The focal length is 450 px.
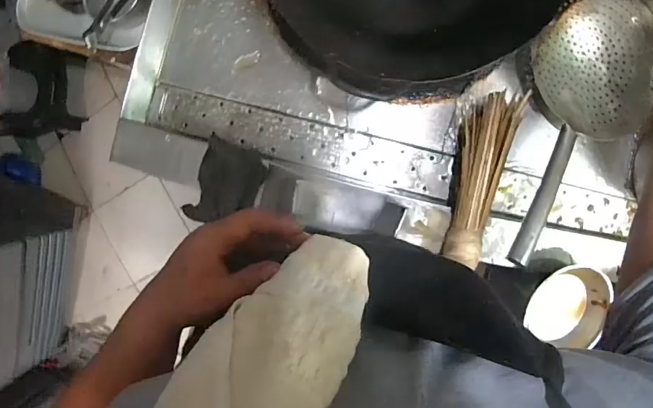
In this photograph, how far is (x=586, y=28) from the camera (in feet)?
1.913

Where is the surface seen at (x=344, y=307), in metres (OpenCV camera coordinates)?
(0.011, 0.061, 0.256)

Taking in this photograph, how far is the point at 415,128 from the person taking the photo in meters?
0.698

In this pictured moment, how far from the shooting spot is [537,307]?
63.8 centimetres

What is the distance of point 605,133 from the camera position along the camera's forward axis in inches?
24.66

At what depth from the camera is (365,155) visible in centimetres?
69.1

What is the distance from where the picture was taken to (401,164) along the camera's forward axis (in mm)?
691

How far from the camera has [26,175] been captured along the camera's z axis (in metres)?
1.215

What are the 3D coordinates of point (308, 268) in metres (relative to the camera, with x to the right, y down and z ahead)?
(-0.011, 0.040, 0.275)

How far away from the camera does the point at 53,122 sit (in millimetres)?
1289

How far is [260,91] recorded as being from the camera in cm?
69.0

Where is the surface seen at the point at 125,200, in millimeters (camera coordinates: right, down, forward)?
(-686, 11, 1423)
